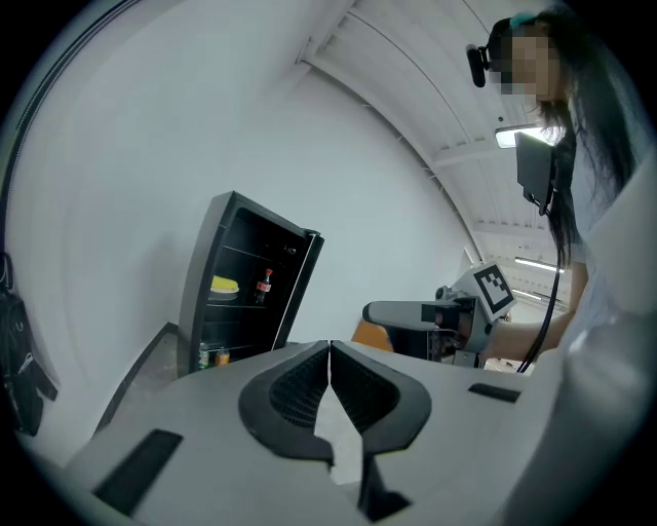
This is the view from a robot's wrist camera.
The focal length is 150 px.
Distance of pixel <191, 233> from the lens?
Approximately 2.6 feet

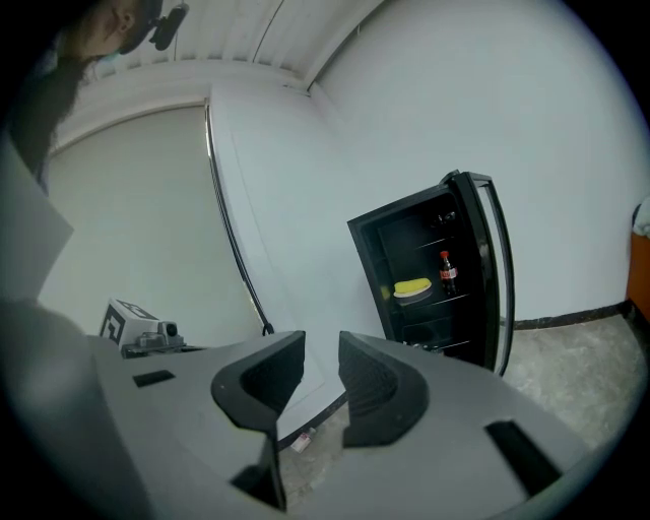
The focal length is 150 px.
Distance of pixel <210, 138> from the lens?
Approximately 2.6 feet

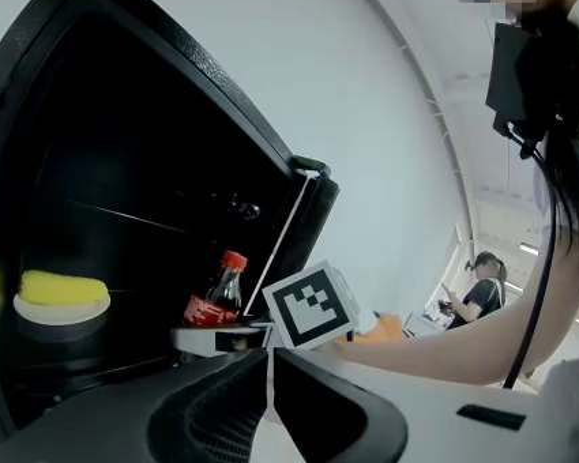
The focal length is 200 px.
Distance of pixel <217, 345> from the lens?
Approximately 0.6 feet

